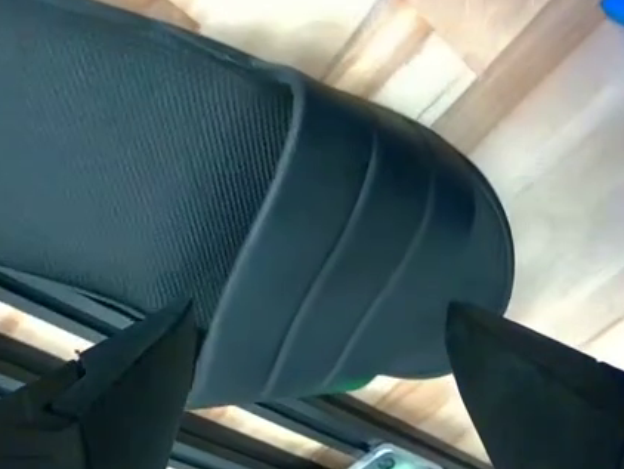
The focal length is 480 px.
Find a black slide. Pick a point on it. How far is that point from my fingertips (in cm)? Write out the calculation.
Where the fingertips would meet: at (323, 320), depth ≈ 11.0 cm
Black slide: at (46, 138), depth ≈ 13.7 cm
Forward = object depth − fingertip depth = 13.7 − 11.0 = 2.7 cm
Right of the fingertips ≈ -7.7 cm
Down from the fingertips ≈ -4.7 cm
Distance = √(forward² + right² + down²) = √(2.7² + (-7.7)² + (-4.7)²) = 9.4 cm
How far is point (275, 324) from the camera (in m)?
0.147
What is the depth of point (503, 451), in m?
0.084
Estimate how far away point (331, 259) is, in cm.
14.1
